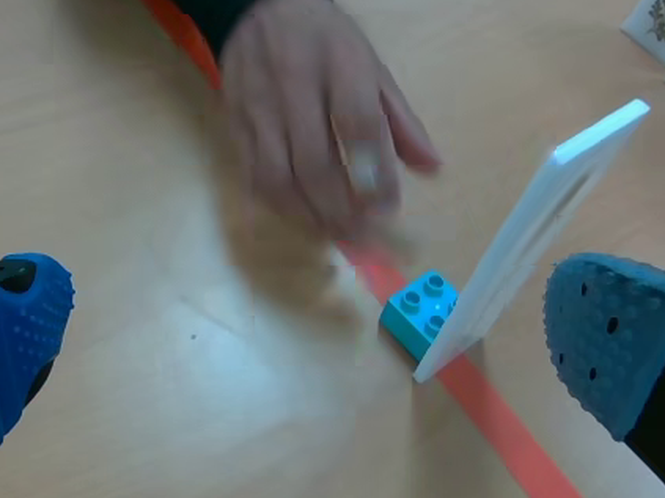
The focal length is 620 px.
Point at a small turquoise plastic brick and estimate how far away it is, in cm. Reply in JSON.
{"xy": [420, 310], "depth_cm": 28.1}
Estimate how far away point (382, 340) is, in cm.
29.1
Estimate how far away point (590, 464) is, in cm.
26.5
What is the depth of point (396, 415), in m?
0.27
